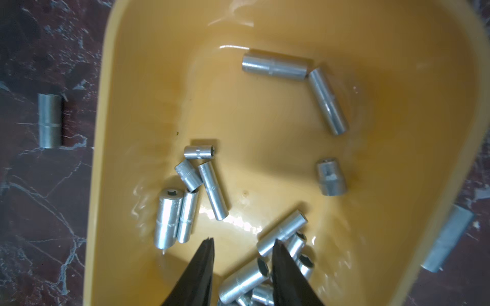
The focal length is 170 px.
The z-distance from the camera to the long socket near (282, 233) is 5.5 in.
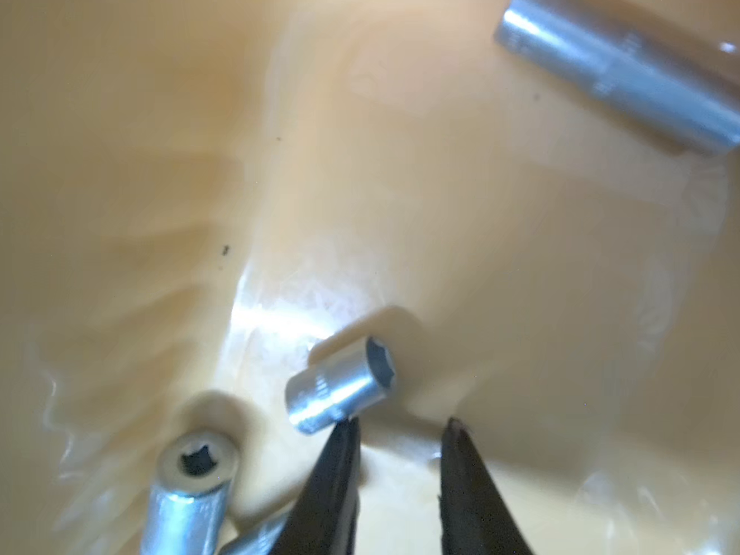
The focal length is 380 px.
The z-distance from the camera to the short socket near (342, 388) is 3.5 in.
